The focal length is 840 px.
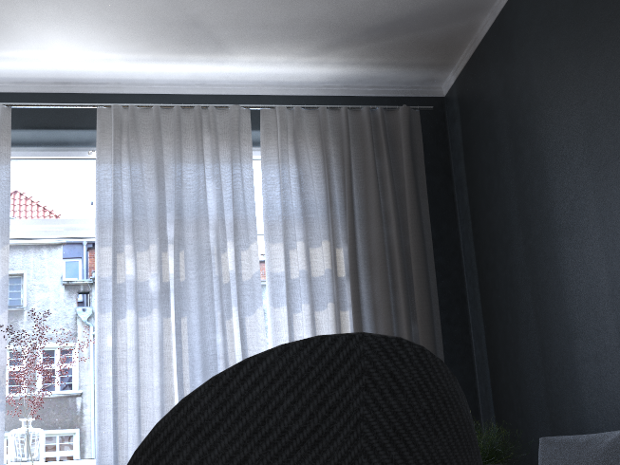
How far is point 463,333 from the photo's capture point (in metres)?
4.75

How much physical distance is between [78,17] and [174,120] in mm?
752

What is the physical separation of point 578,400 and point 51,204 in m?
3.06

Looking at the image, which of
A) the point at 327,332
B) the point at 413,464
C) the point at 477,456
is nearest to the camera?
the point at 413,464

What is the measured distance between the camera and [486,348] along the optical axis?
14.9 ft

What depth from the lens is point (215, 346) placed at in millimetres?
4285

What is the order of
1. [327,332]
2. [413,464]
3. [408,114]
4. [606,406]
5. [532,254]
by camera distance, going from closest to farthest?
[413,464] → [606,406] → [532,254] → [327,332] → [408,114]

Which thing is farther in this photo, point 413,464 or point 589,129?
point 589,129

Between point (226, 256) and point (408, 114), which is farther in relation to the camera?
point (408, 114)

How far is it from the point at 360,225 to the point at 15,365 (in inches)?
79.7

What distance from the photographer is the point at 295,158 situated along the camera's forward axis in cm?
474

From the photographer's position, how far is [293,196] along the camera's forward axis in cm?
467

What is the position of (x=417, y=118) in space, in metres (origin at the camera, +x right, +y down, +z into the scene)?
(0.62, -0.66, 4.93)

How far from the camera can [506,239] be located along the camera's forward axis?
4260mm

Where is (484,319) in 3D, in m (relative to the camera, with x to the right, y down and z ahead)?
(0.95, 0.47, 4.57)

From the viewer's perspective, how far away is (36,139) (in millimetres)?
4857

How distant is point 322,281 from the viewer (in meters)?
4.50

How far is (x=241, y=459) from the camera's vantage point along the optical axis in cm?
84

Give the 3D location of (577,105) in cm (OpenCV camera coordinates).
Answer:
(111, -52, 351)

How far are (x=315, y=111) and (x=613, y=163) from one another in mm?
2019

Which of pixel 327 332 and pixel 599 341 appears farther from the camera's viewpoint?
pixel 327 332

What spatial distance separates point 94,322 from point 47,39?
152cm

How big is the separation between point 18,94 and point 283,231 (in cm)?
169
